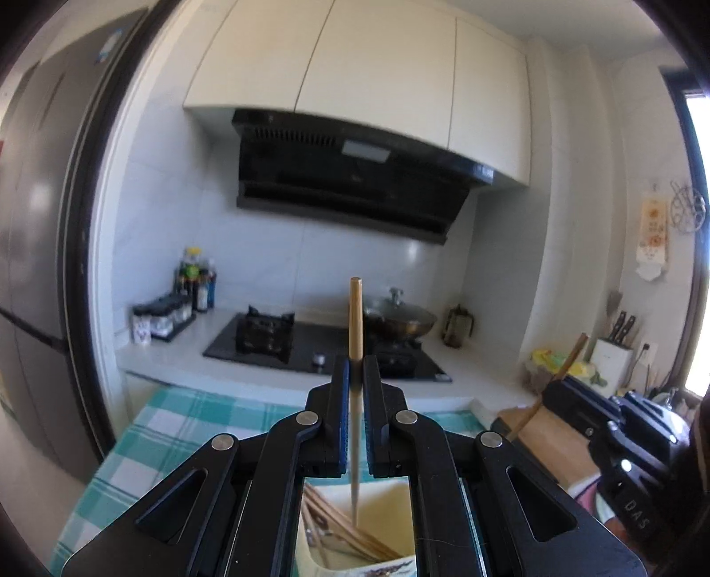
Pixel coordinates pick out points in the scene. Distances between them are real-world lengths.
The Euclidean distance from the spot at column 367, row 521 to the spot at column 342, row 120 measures 95 cm.
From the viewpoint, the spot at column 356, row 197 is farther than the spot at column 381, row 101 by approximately 29 cm.
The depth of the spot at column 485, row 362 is 101 cm.
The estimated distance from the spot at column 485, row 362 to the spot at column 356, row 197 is 83 cm.
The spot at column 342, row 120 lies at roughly 71 cm from the camera.
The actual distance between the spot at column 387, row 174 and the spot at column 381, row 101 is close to 29 cm.
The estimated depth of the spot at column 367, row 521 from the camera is 30 cm.
